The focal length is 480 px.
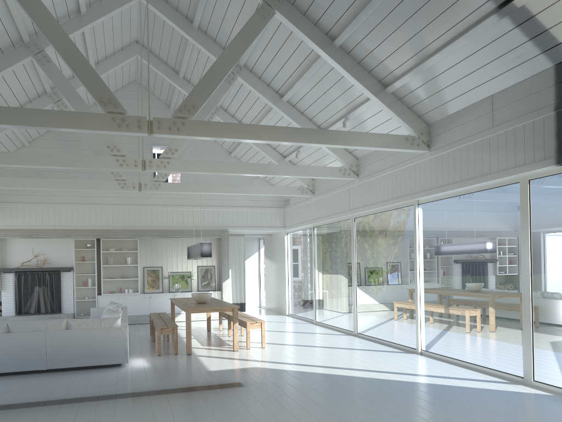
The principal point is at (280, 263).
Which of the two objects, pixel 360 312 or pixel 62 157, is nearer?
pixel 62 157

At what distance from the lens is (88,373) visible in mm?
6640

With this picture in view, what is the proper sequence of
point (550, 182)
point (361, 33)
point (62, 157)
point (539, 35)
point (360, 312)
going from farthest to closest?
1. point (360, 312)
2. point (62, 157)
3. point (361, 33)
4. point (550, 182)
5. point (539, 35)

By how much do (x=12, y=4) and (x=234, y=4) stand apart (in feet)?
10.0

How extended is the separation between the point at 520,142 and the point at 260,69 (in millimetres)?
4754

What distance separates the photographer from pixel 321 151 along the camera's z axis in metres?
10.0

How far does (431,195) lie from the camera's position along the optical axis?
717cm

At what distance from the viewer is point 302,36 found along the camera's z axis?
6641 millimetres

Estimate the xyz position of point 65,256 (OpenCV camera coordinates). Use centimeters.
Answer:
(-539, -20, 1211)

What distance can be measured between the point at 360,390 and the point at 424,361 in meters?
1.93

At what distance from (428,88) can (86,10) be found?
222 inches

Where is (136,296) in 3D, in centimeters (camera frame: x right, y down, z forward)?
(-376, 85, 1259)

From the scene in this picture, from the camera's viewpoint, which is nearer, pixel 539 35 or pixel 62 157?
pixel 539 35

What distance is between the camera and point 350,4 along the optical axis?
5.97m

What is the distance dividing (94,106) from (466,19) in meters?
9.82

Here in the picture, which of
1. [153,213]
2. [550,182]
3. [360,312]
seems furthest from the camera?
[153,213]

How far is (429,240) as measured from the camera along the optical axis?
7353mm

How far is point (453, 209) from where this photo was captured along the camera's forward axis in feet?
22.3

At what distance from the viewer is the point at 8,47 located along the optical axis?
7554 mm

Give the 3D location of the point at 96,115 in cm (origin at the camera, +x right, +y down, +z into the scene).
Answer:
(-220, -177, 576)

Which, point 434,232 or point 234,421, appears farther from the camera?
point 434,232

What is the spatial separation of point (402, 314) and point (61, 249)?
8.62m

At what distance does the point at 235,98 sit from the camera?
10.1 metres
